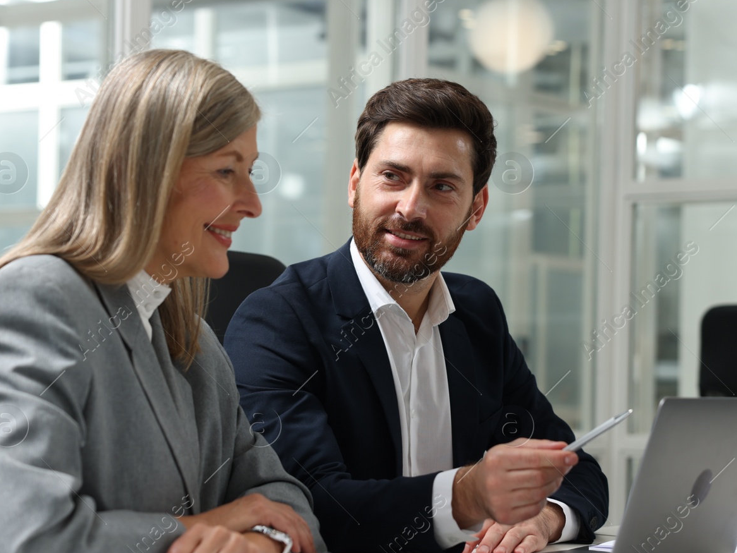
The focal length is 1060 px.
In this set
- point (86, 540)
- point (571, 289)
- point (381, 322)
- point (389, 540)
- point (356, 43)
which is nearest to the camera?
point (86, 540)

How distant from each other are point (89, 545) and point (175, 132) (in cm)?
52

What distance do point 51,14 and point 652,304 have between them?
9.15 ft

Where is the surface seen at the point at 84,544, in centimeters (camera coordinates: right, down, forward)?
(-31, 29, 116)

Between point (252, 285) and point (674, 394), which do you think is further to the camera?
point (674, 394)

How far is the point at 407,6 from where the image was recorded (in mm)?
3984

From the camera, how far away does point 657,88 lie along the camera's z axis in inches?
180

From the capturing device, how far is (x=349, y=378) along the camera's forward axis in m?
1.89

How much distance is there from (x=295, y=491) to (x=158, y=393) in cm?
29

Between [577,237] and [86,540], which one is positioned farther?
[577,237]

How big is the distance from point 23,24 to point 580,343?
2.73 metres

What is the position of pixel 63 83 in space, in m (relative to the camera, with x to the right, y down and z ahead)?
(-0.84, -0.53, 2.95)

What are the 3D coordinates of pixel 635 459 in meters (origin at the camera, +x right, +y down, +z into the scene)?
(1.12, 0.76, 4.41)

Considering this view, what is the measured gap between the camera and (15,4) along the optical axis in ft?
9.32

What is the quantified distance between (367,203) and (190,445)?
805 millimetres

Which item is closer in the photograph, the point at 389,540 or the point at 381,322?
the point at 389,540

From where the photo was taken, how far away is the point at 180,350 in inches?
59.8

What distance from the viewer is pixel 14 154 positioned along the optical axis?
2870 mm

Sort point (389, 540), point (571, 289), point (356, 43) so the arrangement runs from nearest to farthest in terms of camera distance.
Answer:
point (389, 540), point (356, 43), point (571, 289)

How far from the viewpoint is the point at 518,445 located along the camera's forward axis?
147cm

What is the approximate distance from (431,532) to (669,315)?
3252mm

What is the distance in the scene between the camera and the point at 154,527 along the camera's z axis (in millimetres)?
1235

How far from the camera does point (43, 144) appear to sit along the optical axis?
2917 mm
